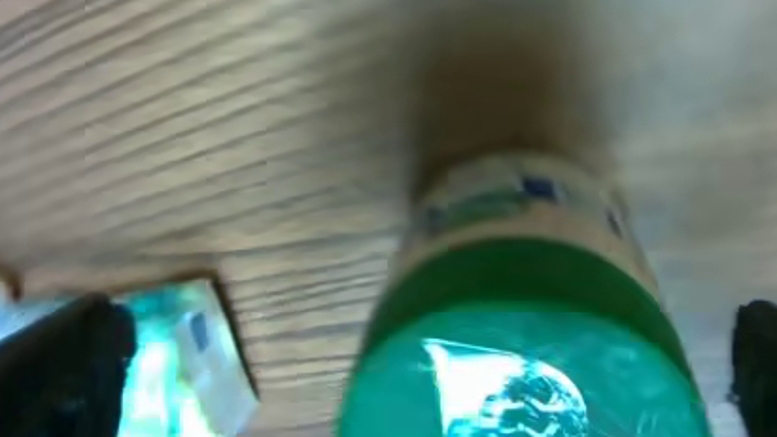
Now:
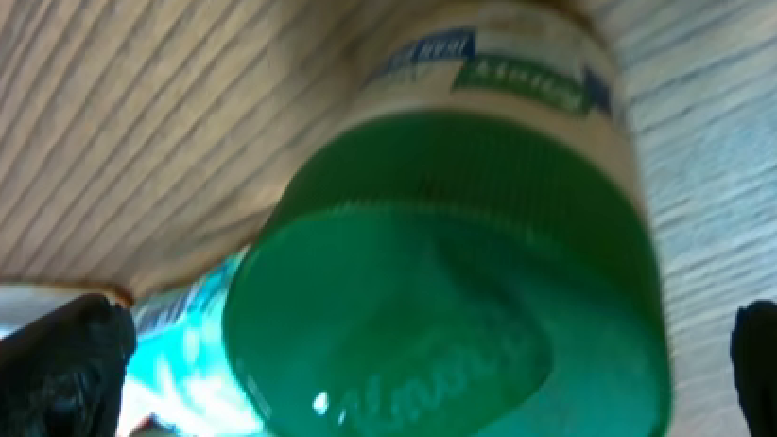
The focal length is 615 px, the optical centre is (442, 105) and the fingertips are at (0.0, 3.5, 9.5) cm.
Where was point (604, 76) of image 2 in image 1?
[616, 215]
